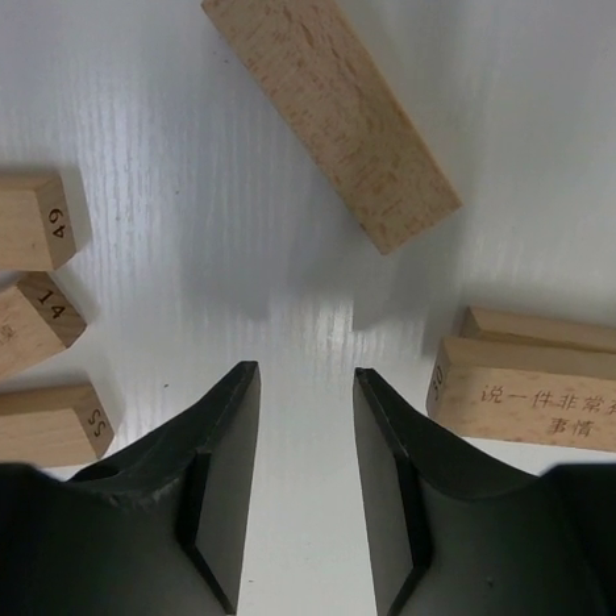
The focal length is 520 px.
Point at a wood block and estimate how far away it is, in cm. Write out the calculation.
Location: (288, 30)
Opposite edges: (292, 129), (376, 68)
Apparent size = sqrt((376 - 292)^2 + (129 - 68)^2) = 104 px
Actual size ≈ 2.4 cm
Depth = focal length * actual size / apparent size = 520 * 2.4 / 104 = 12.0 cm
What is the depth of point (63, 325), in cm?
16.1
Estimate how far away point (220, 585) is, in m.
0.093
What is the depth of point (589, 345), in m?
0.149
